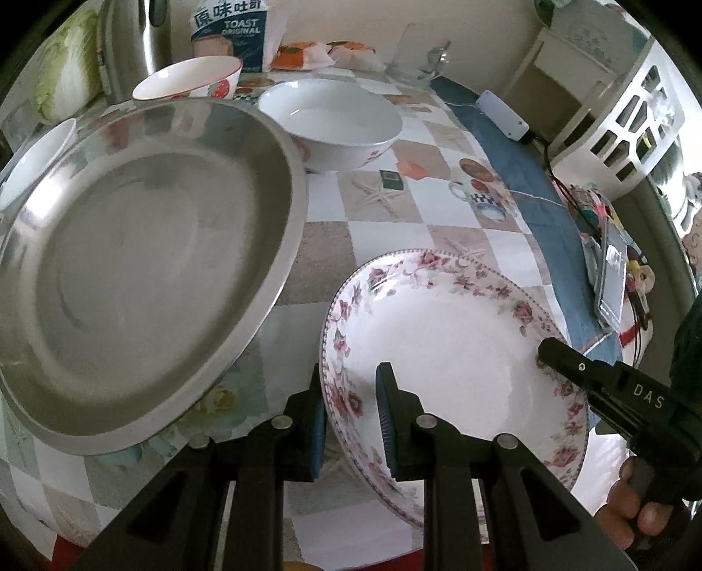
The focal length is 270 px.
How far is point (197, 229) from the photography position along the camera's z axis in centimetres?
13.3

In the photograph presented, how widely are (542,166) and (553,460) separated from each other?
496 mm

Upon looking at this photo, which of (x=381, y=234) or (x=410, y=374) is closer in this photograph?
(x=410, y=374)

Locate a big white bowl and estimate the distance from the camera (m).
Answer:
[329, 123], 0.196 m

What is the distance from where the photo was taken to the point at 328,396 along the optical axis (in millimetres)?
97

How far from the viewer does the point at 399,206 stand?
21.1 cm

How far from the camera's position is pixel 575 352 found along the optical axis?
0.129 metres

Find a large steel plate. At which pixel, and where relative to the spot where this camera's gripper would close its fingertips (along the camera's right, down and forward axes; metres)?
(131, 263), offset (-0.125, -0.057, -0.015)

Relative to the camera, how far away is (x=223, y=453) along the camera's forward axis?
0.064 meters

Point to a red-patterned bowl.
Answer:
(189, 79)

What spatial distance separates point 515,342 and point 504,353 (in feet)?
0.045

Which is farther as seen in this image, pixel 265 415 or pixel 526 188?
pixel 526 188

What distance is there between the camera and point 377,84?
0.316 meters

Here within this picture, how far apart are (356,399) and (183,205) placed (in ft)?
0.497

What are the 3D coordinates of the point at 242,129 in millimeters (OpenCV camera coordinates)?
(-70, -113, 139)

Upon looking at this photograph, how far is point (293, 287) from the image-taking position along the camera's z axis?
16.3 centimetres

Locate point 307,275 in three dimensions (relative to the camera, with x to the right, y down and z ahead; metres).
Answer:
(-0.027, -0.017, 0.168)

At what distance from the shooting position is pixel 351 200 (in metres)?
0.202

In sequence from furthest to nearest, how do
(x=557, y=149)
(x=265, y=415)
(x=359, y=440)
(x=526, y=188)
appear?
(x=557, y=149), (x=526, y=188), (x=265, y=415), (x=359, y=440)

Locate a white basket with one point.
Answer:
(635, 118)

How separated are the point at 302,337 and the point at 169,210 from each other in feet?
0.380
